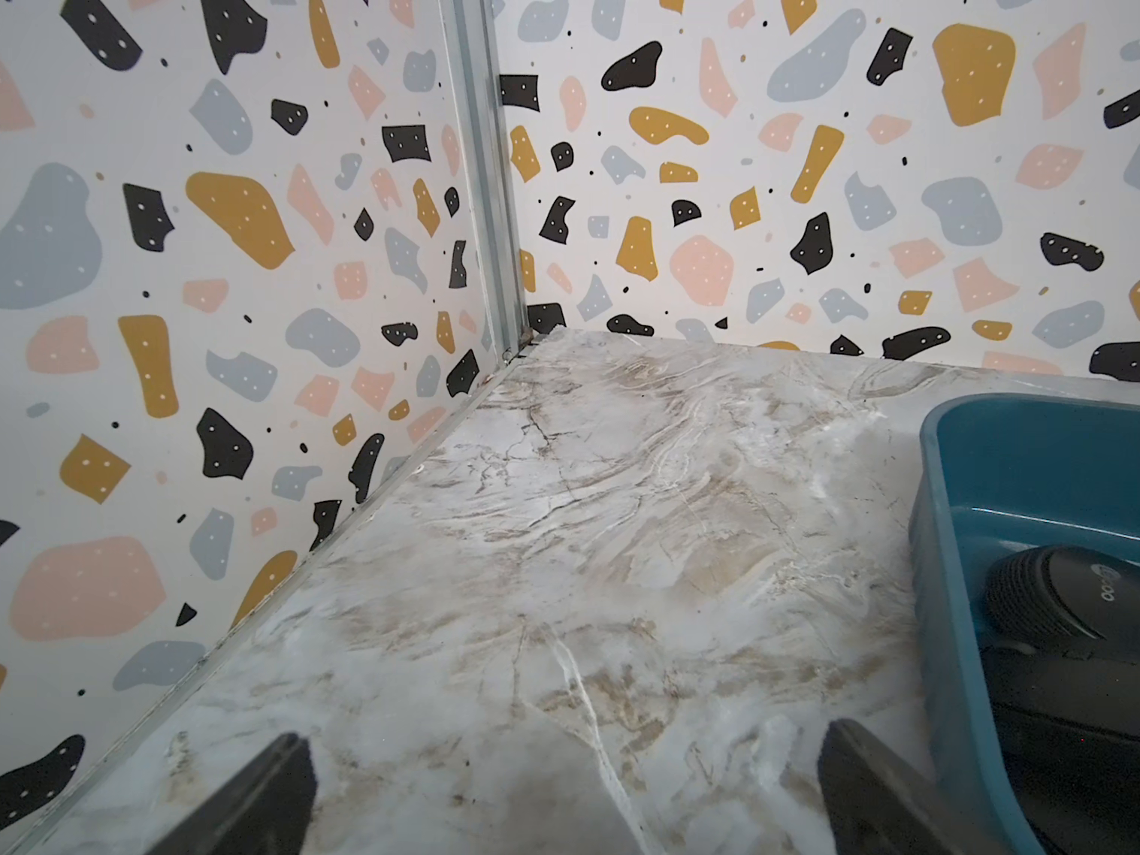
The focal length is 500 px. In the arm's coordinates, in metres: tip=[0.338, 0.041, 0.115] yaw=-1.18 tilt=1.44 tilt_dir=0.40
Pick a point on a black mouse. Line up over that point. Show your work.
Black mouse: at (1059, 590)
Going straight down, the gripper lands: below the picture
Offset right in the picture ≈ 0.197 m
Offset up in the picture ≈ 0.091 m
Picture right, in the arm's axes = (cos(yaw), sin(yaw)) = (cos(-1.18), sin(-1.18)) = (0.381, -0.925)
Picture up, in the arm's axes = (-sin(yaw), cos(yaw)) = (0.925, 0.381)
Move = offset right × picture right + offset up × picture up = 0.197 × (0.381, -0.925) + 0.091 × (0.925, 0.381) = (0.159, -0.148) m
Goal = tip + move = (0.338, 0.041) + (0.159, -0.148) = (0.497, -0.107) m
Distance to move = √(0.159² + (-0.148)²) = 0.217 m
Lined up before the move (within 0.02 m)? 0.217 ≥ 0.02, so no
